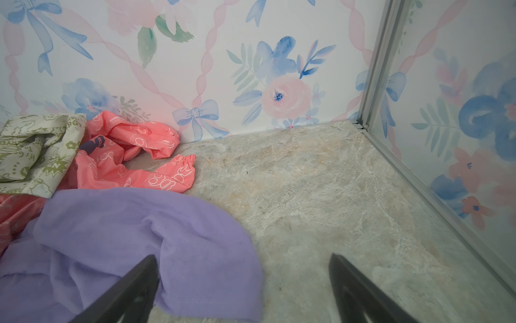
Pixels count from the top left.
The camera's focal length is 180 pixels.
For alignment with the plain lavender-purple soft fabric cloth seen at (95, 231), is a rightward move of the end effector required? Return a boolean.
False

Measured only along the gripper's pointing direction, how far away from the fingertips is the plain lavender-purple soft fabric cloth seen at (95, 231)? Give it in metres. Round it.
0.16 metres

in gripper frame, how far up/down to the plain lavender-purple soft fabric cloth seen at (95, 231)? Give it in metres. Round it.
Down: 0.14 metres

